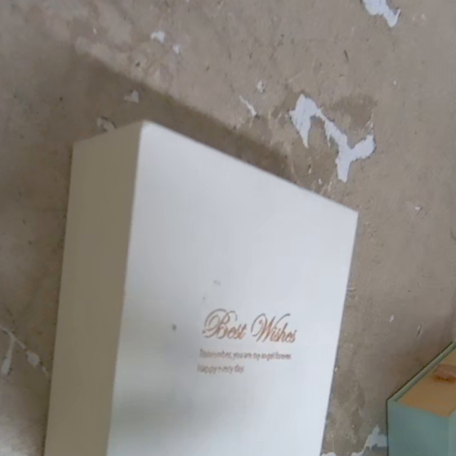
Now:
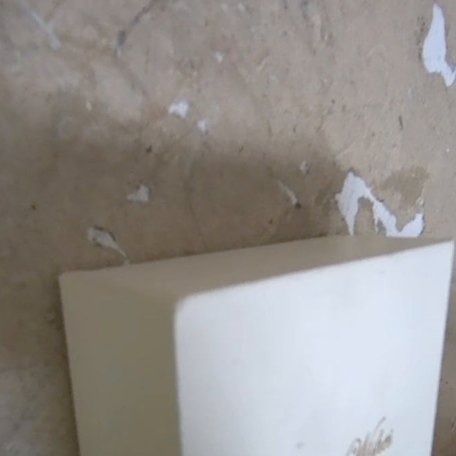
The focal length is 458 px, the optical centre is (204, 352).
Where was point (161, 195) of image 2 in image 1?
[148, 98]
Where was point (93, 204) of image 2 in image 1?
[100, 100]
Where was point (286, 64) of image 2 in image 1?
[240, 5]
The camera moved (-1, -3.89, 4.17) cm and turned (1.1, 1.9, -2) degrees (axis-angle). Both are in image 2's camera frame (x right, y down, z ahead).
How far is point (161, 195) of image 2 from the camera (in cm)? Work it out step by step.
Same point in image 1: (148, 98)
Lens distortion: small, but non-square pixels can throw off triangulation
Depth ≈ 10.0 cm
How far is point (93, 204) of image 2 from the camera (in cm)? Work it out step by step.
Same point in image 1: (100, 100)
Lens distortion: small, but non-square pixels can throw off triangulation
Depth ≈ 8.9 cm
